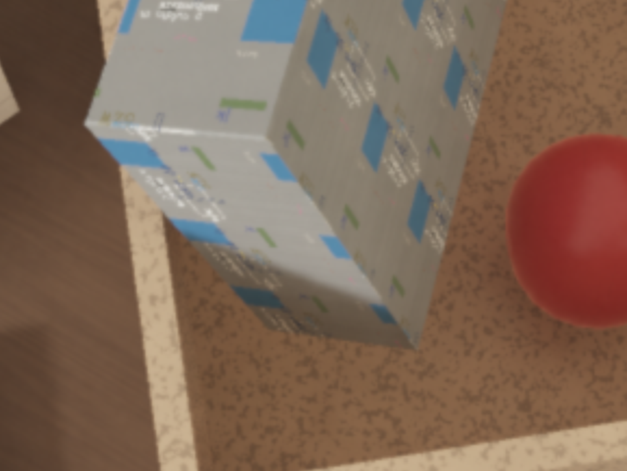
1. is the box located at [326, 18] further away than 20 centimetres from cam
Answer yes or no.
Yes
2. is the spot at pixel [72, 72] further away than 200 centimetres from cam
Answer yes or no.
No
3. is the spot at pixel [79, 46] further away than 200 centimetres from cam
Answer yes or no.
No
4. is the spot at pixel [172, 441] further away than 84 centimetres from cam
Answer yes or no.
No
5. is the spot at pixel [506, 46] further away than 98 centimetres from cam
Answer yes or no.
No
